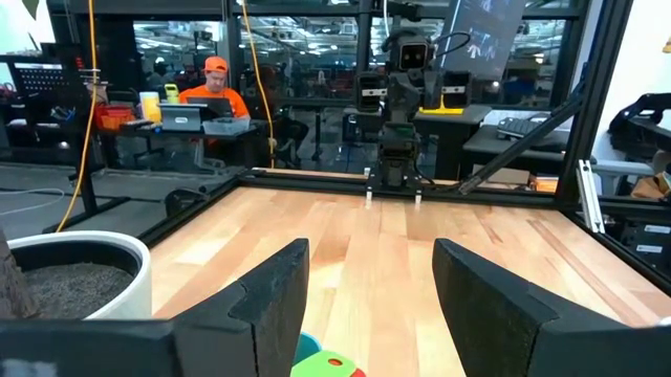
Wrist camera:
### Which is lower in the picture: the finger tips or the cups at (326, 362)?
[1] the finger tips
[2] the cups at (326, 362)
[2] the cups at (326, 362)

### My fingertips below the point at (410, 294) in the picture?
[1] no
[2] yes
[1] no

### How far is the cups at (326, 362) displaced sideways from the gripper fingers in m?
0.02 m to the left

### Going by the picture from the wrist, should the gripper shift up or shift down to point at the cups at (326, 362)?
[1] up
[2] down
[2] down

